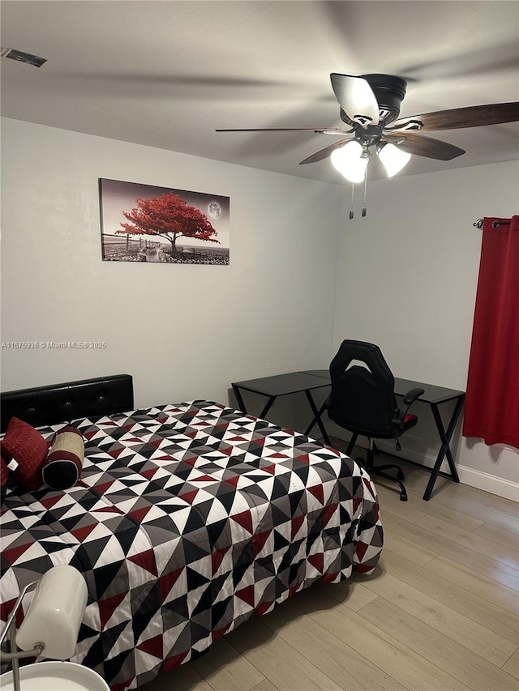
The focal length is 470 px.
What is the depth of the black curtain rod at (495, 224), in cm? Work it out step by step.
Endpoints: (473, 222), (509, 222)
Real span ≈ 24.6 cm
Apparent span = 509 − 473 = 36 px
Depth = focal length × real span / apparent span = 470 × 24.6 / 36 = 321.2 cm
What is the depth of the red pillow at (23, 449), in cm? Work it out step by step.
Endpoints: (23, 421), (23, 487)
Real span ≈ 27.5 cm
Apparent span = 487 − 421 = 66 px
Depth = focal length × real span / apparent span = 470 × 27.5 / 66 = 195.8 cm
